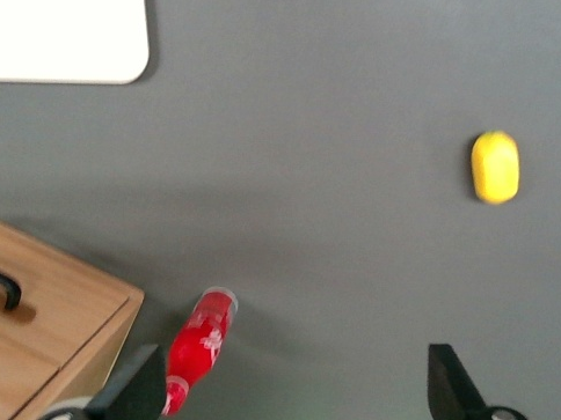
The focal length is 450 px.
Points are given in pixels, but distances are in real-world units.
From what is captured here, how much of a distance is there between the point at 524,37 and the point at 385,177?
217 millimetres

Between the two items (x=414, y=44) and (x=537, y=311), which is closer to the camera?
(x=414, y=44)

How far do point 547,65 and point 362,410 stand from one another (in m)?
0.520

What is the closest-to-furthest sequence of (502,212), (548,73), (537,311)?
(548,73), (502,212), (537,311)

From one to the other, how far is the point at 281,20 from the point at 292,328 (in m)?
0.393

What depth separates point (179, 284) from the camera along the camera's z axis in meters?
0.614

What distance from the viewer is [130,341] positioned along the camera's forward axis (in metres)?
0.656

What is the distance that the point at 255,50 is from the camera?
0.502 m

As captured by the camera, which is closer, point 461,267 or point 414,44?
point 414,44

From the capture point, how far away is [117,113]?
21.52 inches

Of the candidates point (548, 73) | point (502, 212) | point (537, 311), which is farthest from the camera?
point (537, 311)

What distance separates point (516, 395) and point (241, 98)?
553mm

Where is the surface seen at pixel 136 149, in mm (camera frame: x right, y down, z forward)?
(-175, -74, 559)

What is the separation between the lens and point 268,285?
59.9 centimetres

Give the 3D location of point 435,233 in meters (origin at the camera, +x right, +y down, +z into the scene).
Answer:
(0.194, 0.029, 0.546)

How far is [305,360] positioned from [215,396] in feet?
0.490

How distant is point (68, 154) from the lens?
57.2 centimetres

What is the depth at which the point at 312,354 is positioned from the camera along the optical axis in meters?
0.626

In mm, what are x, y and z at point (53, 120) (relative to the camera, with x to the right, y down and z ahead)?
(-272, -108, 560)

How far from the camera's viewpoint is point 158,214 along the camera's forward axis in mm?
584

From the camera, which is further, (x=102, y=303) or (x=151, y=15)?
(x=102, y=303)

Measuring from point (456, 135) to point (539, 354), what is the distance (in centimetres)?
33.3

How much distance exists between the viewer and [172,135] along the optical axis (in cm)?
54.7
